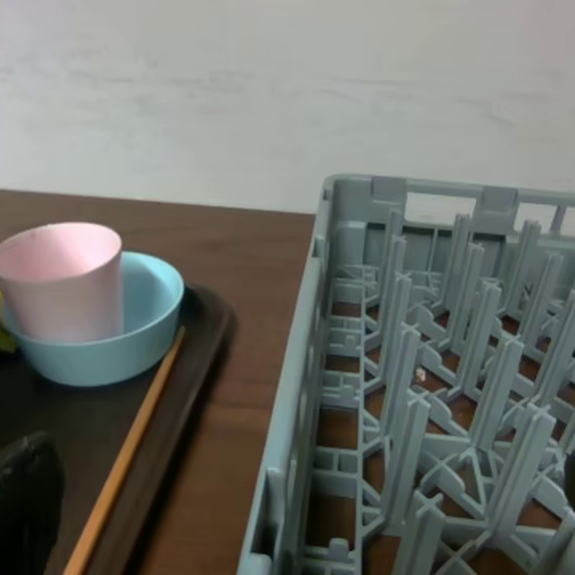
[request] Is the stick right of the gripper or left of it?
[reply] left
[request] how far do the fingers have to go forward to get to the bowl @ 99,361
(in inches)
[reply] 8.0
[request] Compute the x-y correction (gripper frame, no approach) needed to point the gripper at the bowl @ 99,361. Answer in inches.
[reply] left 5.2, then down 4.3
